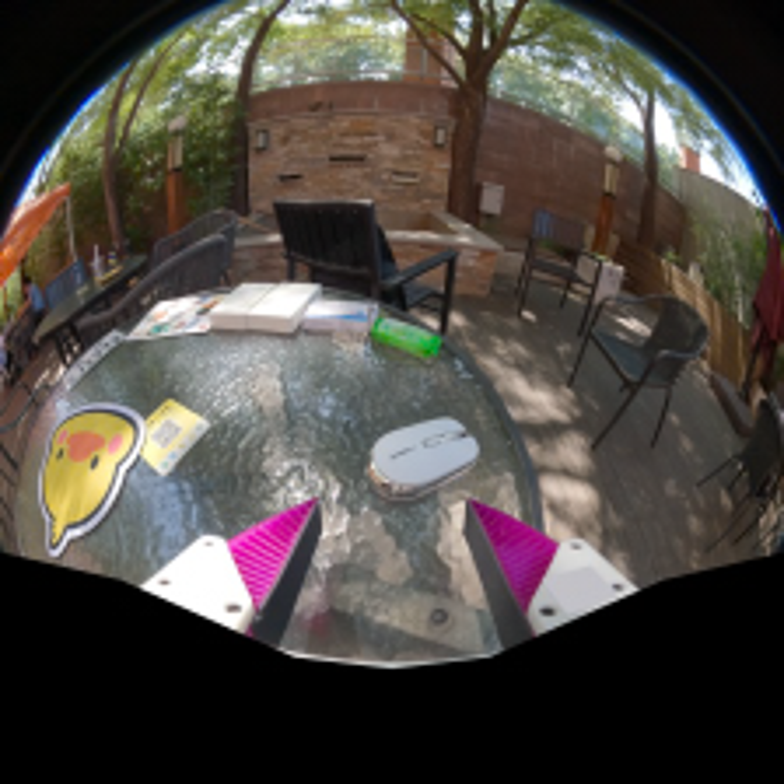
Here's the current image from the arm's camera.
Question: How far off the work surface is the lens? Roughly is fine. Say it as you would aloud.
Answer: Twenty-two centimetres.

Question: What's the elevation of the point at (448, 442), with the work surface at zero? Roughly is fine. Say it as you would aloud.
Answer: Two centimetres.

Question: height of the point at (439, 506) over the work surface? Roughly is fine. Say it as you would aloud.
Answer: Zero centimetres.

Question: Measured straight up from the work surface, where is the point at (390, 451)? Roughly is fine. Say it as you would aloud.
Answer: Two centimetres.

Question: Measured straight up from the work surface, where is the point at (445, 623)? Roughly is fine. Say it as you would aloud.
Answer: Zero centimetres.

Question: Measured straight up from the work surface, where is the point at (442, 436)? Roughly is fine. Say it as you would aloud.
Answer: Two centimetres.

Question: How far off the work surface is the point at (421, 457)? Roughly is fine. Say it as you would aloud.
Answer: Two centimetres.

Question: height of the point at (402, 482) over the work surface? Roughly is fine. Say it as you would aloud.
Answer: Two centimetres.

